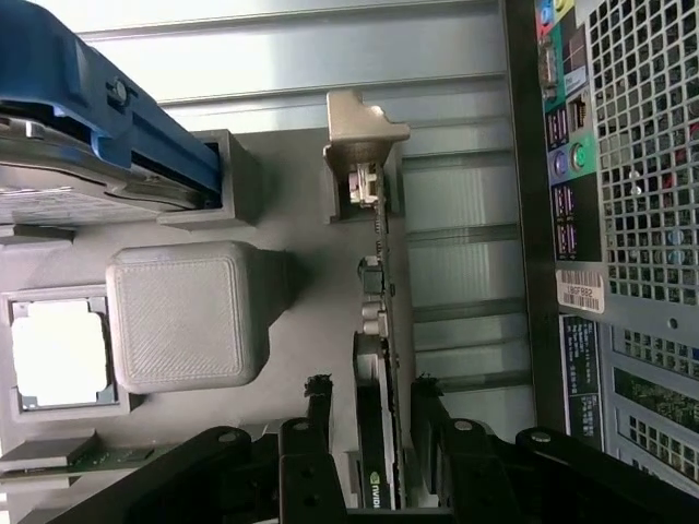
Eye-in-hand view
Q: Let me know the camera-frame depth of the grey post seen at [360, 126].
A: ~10.1 cm
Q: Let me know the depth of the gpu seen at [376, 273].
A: ~15.0 cm
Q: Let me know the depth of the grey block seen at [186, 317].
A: ~8.1 cm
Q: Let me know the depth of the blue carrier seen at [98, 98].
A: ~8.5 cm
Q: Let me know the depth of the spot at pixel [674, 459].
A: ~17.1 cm
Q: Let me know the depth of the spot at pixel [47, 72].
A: ~7.0 cm
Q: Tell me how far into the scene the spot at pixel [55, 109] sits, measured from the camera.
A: ~7.5 cm
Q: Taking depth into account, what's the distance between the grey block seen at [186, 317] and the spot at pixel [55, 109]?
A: ~4.3 cm
